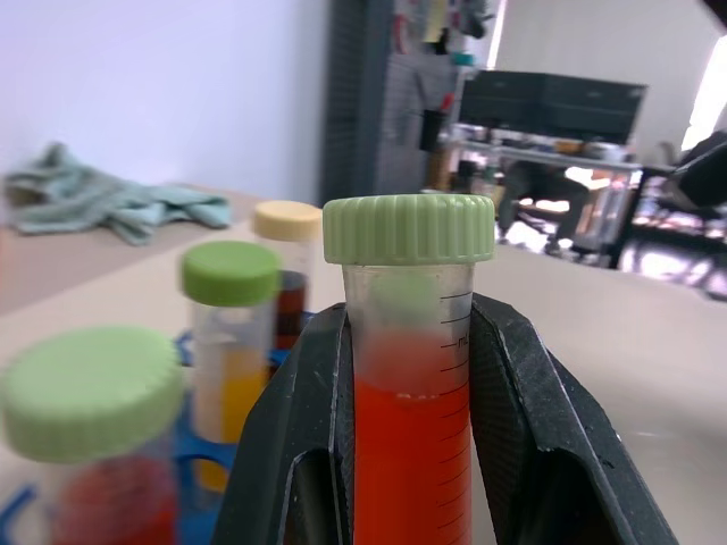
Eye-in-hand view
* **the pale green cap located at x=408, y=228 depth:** 7.8 cm
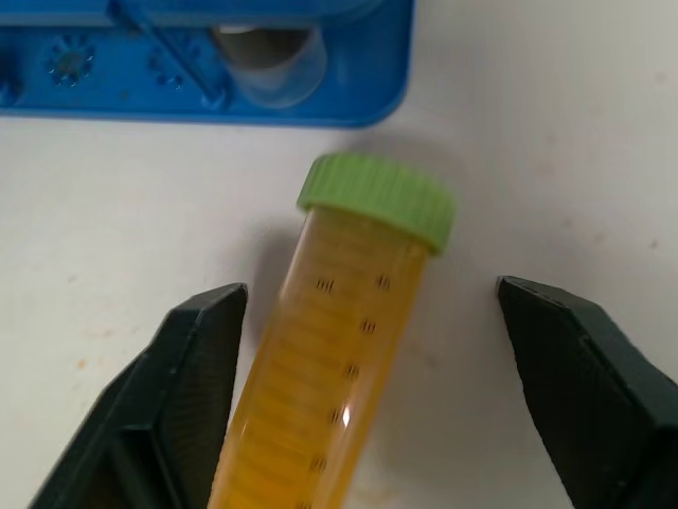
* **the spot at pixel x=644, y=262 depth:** 9.9 cm
